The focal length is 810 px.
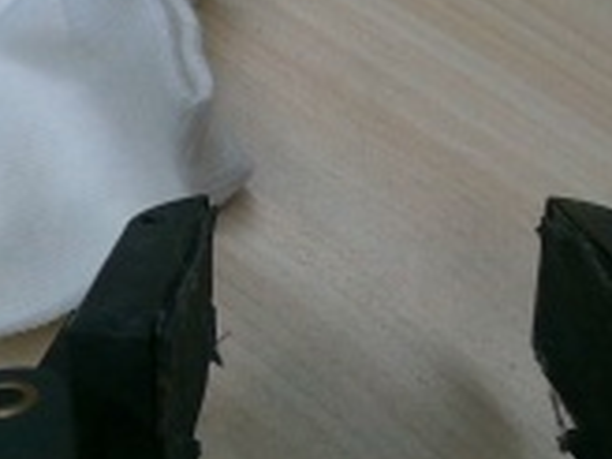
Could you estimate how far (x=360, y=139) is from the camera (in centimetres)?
14.1

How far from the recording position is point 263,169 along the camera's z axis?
0.138m

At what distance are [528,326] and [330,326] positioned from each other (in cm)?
3.1

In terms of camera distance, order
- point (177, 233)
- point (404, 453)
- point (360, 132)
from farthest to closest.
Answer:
point (360, 132), point (404, 453), point (177, 233)

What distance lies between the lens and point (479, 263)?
0.131 meters

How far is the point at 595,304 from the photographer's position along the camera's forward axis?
80mm

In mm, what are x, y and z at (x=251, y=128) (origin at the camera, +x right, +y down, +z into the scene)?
(-9, -18, 141)

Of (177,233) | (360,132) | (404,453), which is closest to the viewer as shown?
(177,233)

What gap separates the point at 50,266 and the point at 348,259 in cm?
4.7

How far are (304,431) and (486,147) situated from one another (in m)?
0.059

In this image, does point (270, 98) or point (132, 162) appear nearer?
point (132, 162)

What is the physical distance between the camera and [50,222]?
0.384ft

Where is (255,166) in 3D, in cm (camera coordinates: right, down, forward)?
(-0.9, -1.1, 13.8)

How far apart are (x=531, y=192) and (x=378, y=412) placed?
0.047 metres

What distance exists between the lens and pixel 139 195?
11.5 centimetres

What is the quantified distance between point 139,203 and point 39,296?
1.9cm

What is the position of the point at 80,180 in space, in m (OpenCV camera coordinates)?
(-0.034, -0.007, 0.121)

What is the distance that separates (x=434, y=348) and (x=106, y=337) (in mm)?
67

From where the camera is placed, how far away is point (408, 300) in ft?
0.418

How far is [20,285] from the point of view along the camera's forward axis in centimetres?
11.0

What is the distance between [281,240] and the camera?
0.431 feet

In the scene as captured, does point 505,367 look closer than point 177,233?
No

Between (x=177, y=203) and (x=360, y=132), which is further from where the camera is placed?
(x=360, y=132)
